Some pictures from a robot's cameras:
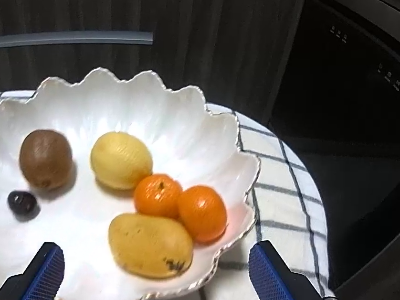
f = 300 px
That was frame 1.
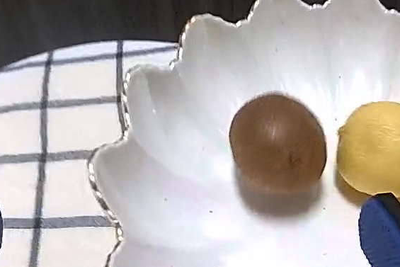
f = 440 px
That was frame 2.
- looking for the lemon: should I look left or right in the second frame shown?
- right
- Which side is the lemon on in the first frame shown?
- left
